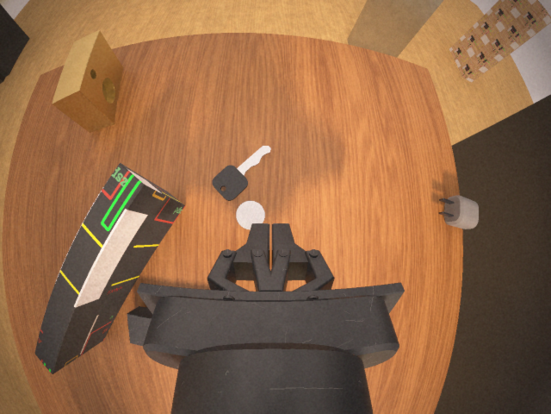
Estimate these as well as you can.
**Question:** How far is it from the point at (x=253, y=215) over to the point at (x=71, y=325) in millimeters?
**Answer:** About 143 millimeters

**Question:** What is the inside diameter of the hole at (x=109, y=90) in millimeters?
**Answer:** About 25 millimeters

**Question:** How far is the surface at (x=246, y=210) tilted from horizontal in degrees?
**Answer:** About 0°

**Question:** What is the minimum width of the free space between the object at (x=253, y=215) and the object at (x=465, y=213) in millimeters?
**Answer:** About 158 millimeters

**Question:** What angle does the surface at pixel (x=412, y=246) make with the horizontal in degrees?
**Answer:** About 0°

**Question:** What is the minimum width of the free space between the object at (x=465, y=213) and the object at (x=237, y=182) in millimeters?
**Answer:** About 161 millimeters

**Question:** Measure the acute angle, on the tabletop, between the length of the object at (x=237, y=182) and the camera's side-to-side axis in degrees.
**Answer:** About 45°

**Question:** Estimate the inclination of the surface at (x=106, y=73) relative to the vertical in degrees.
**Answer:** About 1°

